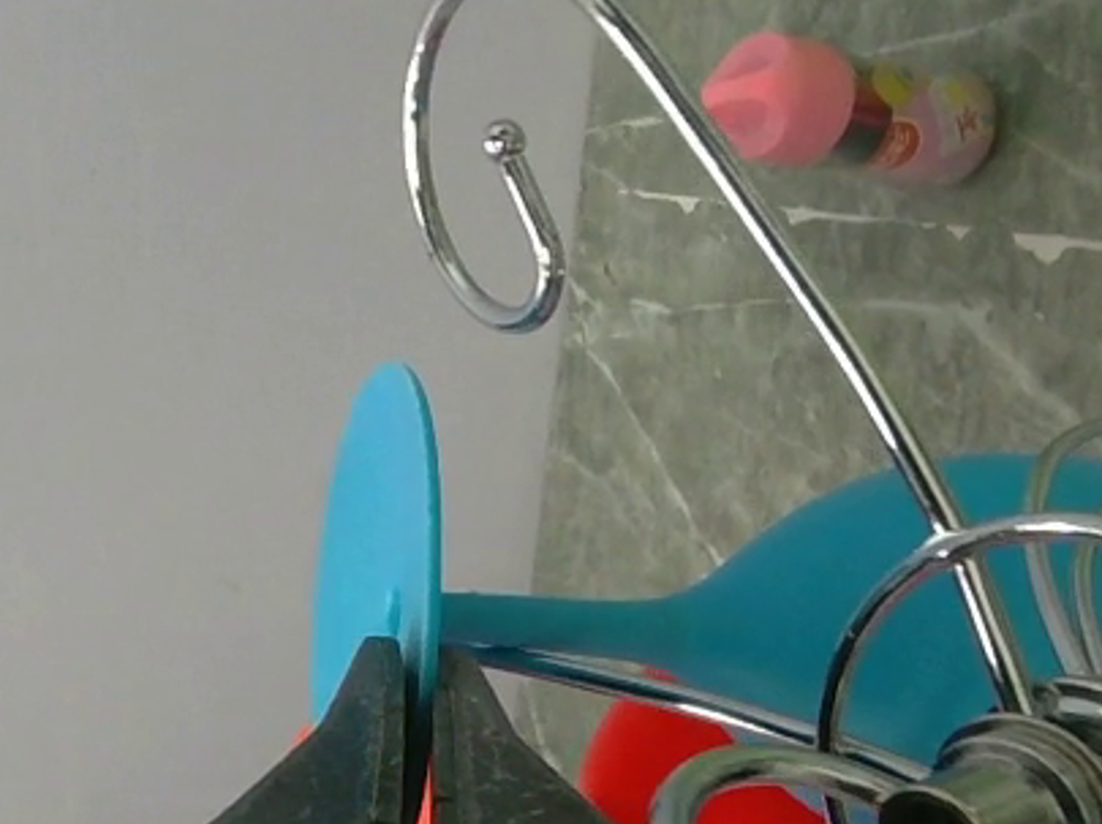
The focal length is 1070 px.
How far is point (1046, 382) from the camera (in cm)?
41.2
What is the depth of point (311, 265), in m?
0.561
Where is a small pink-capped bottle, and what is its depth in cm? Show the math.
Location: (798, 104)
Endpoints: (840, 161), (857, 59)
Size in pixels = sqrt((857 - 840)^2 + (161 - 59)^2) = 103 px
Real size ≈ 3.4 cm
Distance from the camera = focal length * real size / size in pixels = 1070 * 3.4 / 103 = 35.3 cm
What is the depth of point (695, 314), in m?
0.563
